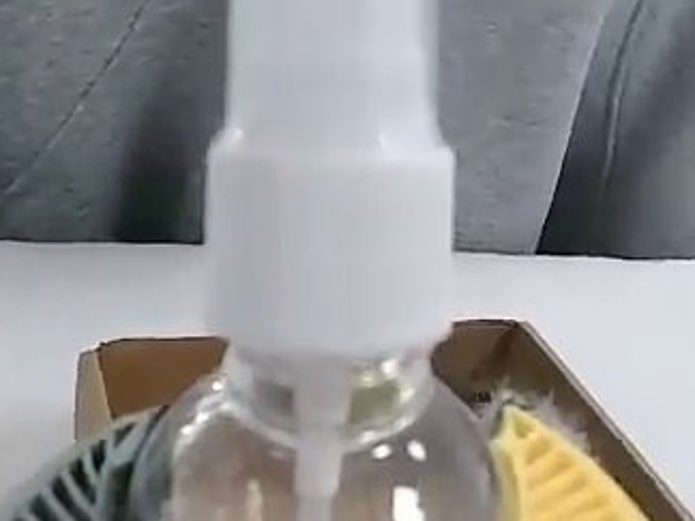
Between the spot at pixel (52,24) and the spot at pixel (256,341), how far is it, in centimeters? A rough figure will do. Return JSON.
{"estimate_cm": 37}
20 cm — is the spot at pixel (393,7) closer than that to the camera? Return JSON.
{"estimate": true}
Find the distance between the spot at pixel (1,131) and the camera. Report lengths in centimeters. A rough figure will do. Return JSON.
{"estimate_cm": 44}
What's the camera depth reading for the spot at pixel (114,384), in centimeters? A rough figure will do. Return JSON.
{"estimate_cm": 31}
Camera-to-spot at pixel (52,24) range, in centimeters? A rough figure will do. Return JSON.
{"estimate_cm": 42}
How far apart are the spot at pixel (1,131) and the spot at pixel (114,384) in real space, point to point, in centimeters? A rough figure will do. Return JSON.
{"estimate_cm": 19}
From the camera's point of view, is the spot at pixel (344,189) or the spot at pixel (548,166) farther away? Return JSON.
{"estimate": "spot at pixel (548,166)"}
Depth estimate for the spot at pixel (256,341), please. Report lengths in centimeters. A rough figure will do. Return JSON.
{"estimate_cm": 9}
